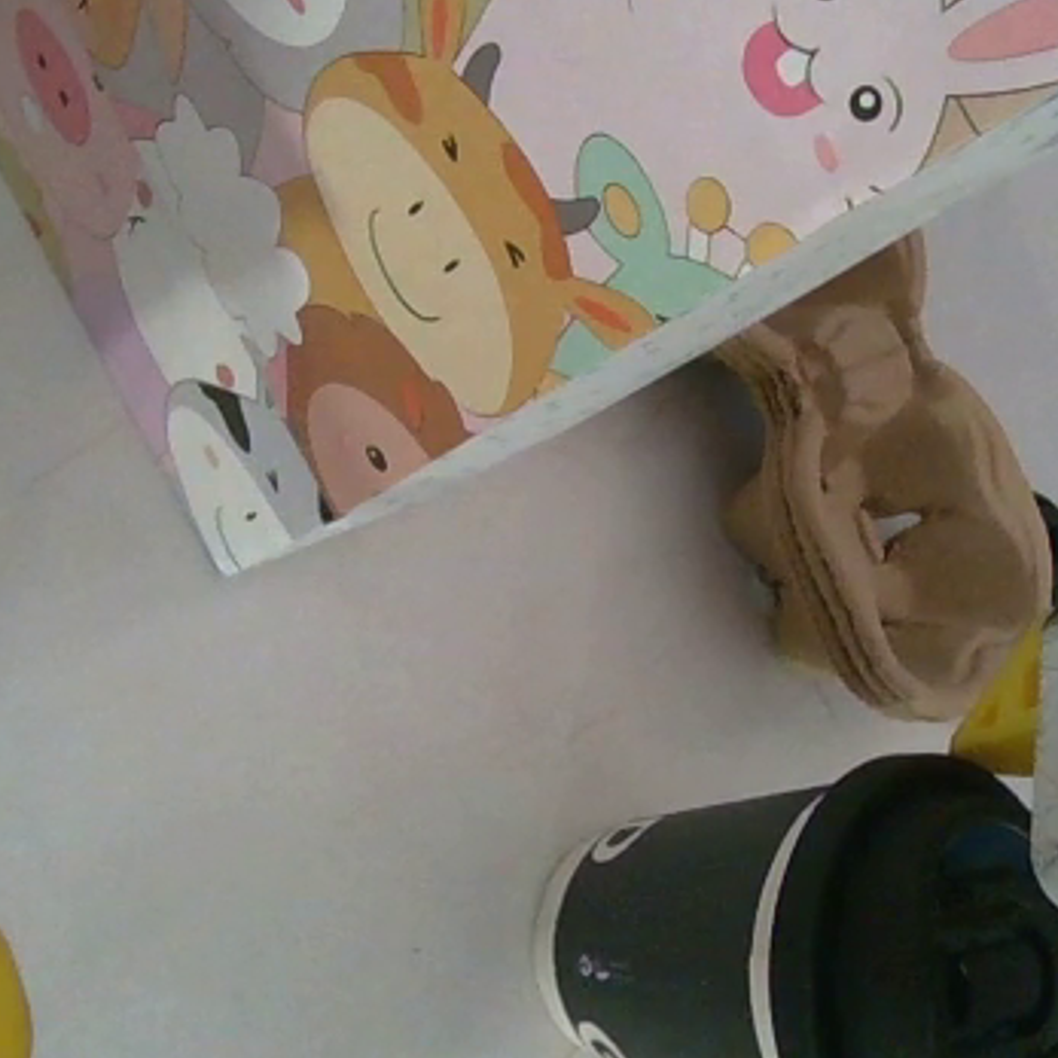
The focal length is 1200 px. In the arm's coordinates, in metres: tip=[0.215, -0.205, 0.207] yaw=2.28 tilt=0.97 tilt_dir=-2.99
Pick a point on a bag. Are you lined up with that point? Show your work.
Bag: at (519, 108)
Spot straight below the gripper: (15, 955)
Gap right in the image ~ 0.014 m
Gap up in the image ~ 0.108 m
Image right, in the arm's axes = (cos(yaw), sin(yaw)) = (cos(2.28), sin(2.28)) = (-0.651, 0.759)
Image up, in the arm's axes = (-sin(yaw), cos(yaw)) = (-0.759, -0.651)
Move = gap right * image right + gap up * image up = 0.014 * (-0.651, 0.759) + 0.108 * (-0.759, -0.651) = (-0.091, -0.060) m
Target = tip + move = (0.215, -0.205) + (-0.091, -0.060) = (0.124, -0.265) m
Length of the move = sqrt((-0.091)**2 + (-0.060)**2) = 0.109 m
Lined up (within 0.02 m)? 0.109 >= 0.02, so no
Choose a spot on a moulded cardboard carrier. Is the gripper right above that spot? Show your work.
Moulded cardboard carrier: at (888, 519)
Spot straight below the gripper: (15, 955)
Gap right in the image ~ 0.249 m
Gap up in the image ~ 0.135 m
Image right, in the arm's axes = (cos(yaw), sin(yaw)) = (cos(2.28), sin(2.28)) = (-0.651, 0.759)
Image up, in the arm's axes = (-sin(yaw), cos(yaw)) = (-0.759, -0.651)
Move = gap right * image right + gap up * image up = 0.249 * (-0.651, 0.759) + 0.135 * (-0.759, -0.651) = (-0.265, 0.101) m
Target = tip + move = (0.215, -0.205) + (-0.265, 0.101) = (-0.050, -0.104) m
Length of the move = sqrt((-0.265)**2 + 0.101**2) = 0.284 m
Lined up (within 0.02 m)? 0.284 >= 0.02, so no
